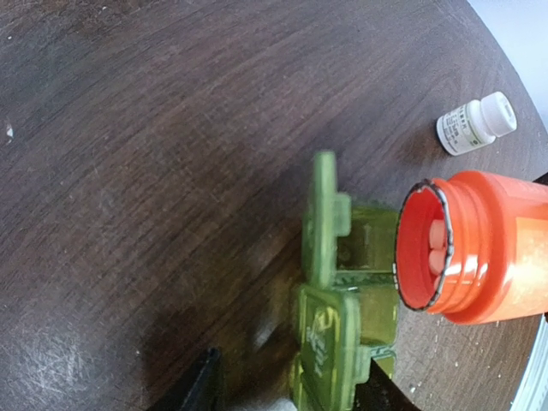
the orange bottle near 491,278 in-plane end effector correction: Right by 6 cm; up by 4 cm.
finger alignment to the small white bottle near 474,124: Right by 11 cm; up by 8 cm.
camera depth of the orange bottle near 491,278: 7 cm.
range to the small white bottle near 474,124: 14 cm.
